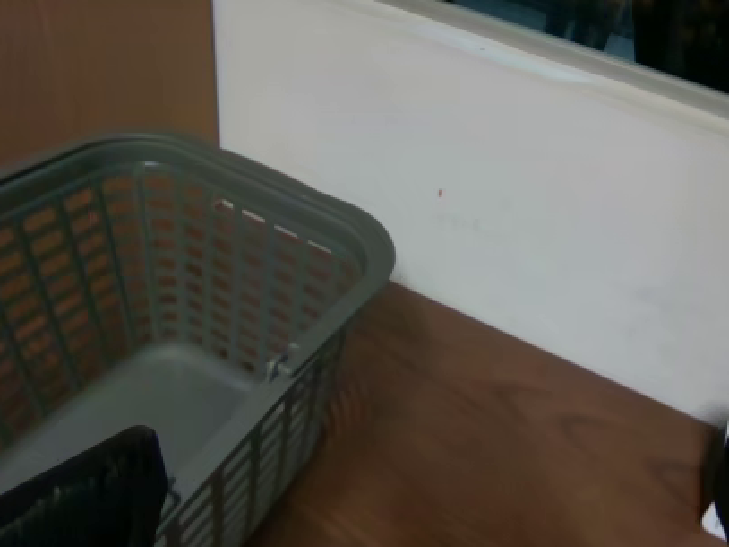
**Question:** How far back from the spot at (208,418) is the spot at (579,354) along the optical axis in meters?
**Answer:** 0.107

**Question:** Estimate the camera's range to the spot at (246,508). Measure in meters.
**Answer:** 0.464

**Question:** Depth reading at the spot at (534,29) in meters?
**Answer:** 0.612

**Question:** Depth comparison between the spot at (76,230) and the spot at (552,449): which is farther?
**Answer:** spot at (552,449)

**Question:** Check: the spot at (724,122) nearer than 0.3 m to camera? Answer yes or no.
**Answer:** No

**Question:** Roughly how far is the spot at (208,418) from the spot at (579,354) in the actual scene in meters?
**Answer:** 0.463

